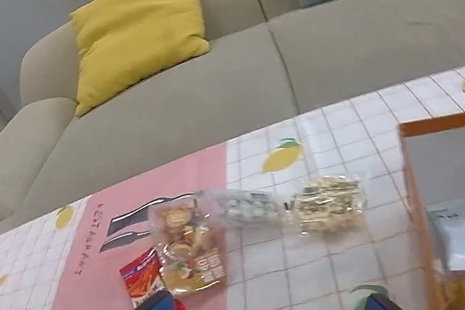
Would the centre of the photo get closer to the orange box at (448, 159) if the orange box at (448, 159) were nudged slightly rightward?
no
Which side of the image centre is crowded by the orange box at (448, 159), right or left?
right
